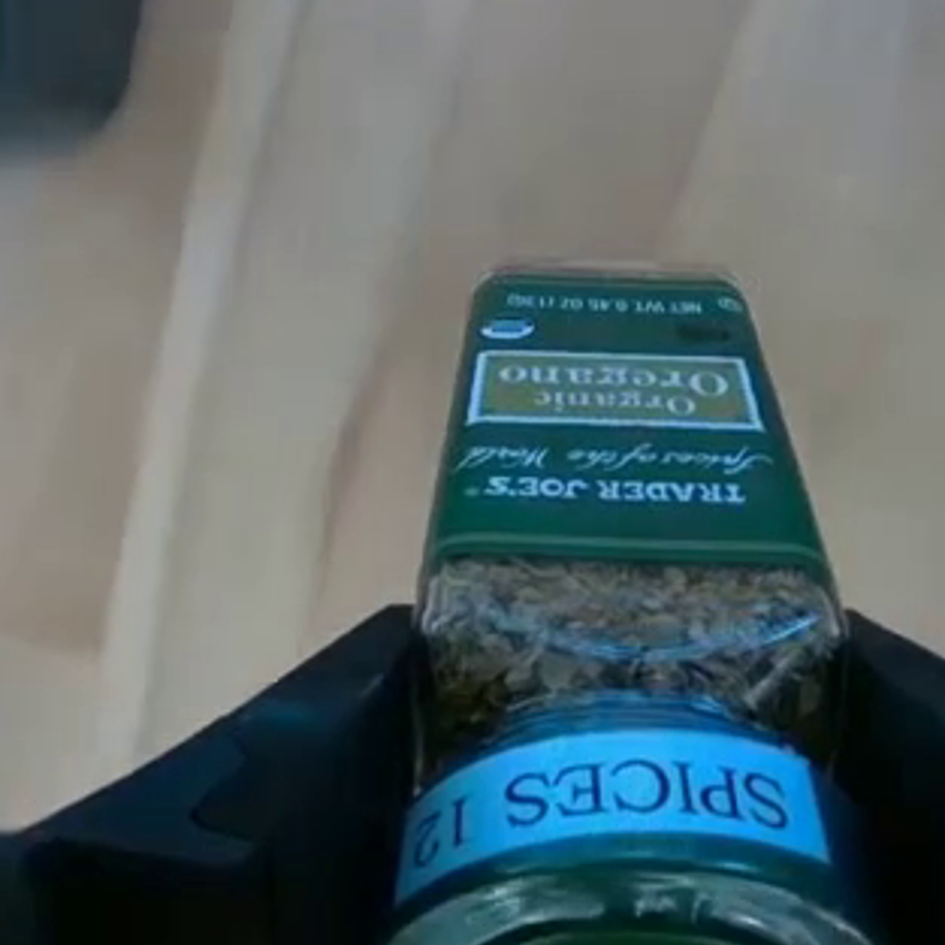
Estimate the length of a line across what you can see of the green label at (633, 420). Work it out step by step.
True span ≈ 3.8 cm
Endpoints: (455, 415), (784, 426)
Apparent span = sqrt((784 - 455)^2 + (426 - 415)^2) = 329 px
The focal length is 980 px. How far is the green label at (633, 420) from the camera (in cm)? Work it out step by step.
Distance = focal length * true span / apparent span = 980 * 3.8 / 329 = 11.3 cm
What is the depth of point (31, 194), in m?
0.202
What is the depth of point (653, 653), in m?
0.086
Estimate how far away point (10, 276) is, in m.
0.207
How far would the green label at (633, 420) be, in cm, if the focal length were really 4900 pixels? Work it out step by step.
Distance = focal length * true span / apparent span = 4900 * 3.8 / 329 = 56.6 cm
